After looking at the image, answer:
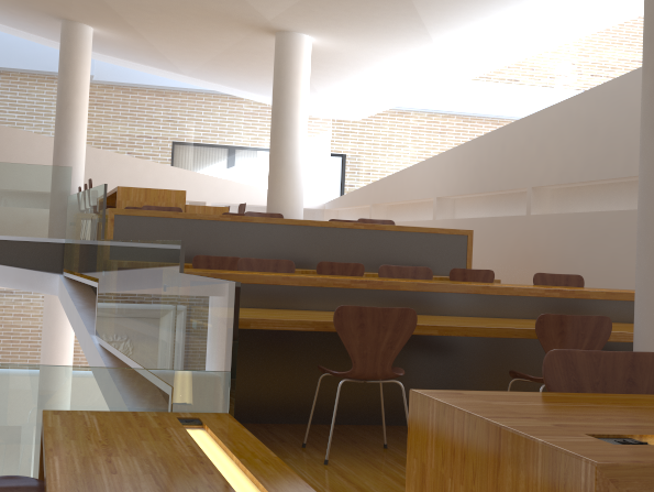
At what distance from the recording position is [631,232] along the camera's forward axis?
7.77 meters

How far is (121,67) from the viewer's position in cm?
1490

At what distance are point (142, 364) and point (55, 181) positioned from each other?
476cm

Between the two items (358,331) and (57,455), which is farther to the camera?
(358,331)

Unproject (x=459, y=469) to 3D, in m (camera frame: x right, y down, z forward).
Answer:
(0.26, 0.44, 1.99)

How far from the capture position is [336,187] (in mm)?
15456

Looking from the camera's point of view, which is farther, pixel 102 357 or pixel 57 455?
pixel 102 357

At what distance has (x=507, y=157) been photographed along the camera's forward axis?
9.77m

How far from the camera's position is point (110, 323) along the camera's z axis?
7.08 meters

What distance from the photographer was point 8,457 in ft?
12.8

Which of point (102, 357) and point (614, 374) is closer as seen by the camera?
point (614, 374)

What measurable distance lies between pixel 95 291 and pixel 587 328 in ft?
19.5

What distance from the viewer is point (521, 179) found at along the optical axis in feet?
31.1

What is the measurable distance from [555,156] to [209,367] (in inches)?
210

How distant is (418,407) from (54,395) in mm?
2175

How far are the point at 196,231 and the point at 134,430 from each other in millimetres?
4528

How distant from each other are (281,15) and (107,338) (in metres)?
4.72

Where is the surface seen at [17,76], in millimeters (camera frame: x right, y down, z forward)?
(-4718, -2576, 14438)

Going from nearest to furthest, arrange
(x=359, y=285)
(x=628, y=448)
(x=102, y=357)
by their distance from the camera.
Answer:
(x=628, y=448), (x=359, y=285), (x=102, y=357)

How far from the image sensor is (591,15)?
28.3 ft

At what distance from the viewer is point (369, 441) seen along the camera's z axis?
4.89m

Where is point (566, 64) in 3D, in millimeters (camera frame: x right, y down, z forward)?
(2170, -1653, 9010)

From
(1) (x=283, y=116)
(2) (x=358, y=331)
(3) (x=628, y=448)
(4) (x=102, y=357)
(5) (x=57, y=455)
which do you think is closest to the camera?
(3) (x=628, y=448)
